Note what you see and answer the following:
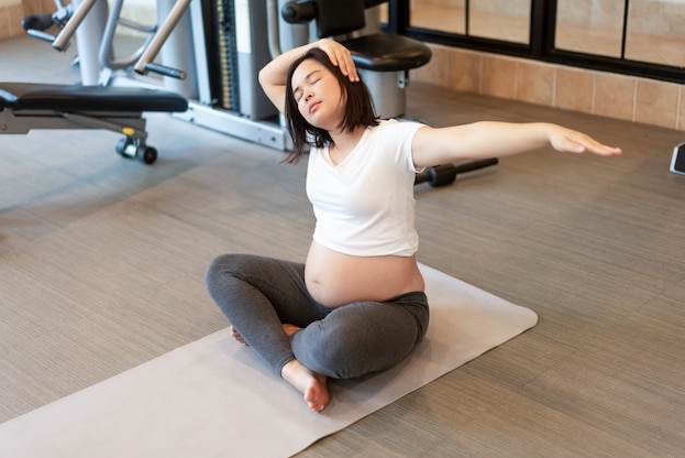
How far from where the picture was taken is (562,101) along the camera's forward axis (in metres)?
3.92

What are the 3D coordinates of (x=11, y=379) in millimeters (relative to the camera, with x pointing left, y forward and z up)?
(773, 2106, -351)

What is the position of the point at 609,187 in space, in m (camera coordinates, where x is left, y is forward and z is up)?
(-0.92, 3.10, 0.14)

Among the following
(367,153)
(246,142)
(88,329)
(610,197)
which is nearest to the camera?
(367,153)

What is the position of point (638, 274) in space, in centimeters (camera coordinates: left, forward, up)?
(-82, 251, -13)

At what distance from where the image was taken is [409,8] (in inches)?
174

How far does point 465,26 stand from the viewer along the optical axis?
13.8 feet

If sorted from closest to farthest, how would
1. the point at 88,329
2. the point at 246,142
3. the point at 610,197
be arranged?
the point at 88,329
the point at 610,197
the point at 246,142

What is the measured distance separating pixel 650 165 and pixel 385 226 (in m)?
1.64

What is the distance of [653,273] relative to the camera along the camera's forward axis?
251 centimetres

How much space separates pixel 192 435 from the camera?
187cm

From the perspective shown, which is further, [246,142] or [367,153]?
[246,142]

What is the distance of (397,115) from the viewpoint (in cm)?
375

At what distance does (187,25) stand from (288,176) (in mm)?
964

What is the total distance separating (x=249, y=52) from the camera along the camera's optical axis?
3.58 m

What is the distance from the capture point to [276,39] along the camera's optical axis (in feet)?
11.1

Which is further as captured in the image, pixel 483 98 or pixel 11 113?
pixel 483 98

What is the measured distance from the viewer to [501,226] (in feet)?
9.33

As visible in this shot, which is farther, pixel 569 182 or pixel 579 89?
pixel 579 89

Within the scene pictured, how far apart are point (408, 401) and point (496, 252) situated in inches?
32.0

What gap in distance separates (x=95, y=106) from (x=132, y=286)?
91 centimetres

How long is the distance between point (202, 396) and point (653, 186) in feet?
6.01

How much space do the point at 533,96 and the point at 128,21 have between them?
181 centimetres
